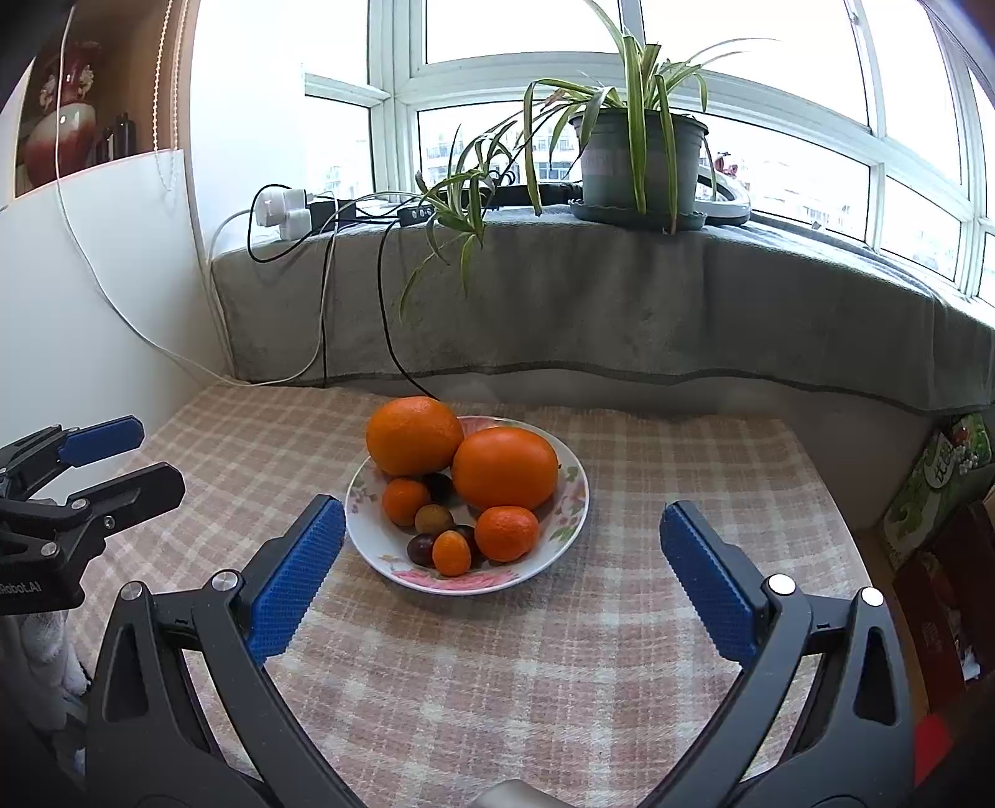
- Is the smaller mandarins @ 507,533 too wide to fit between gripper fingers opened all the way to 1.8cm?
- Yes.
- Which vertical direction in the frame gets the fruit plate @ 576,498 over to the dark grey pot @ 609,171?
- Up.
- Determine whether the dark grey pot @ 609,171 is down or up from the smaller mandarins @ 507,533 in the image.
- Up.
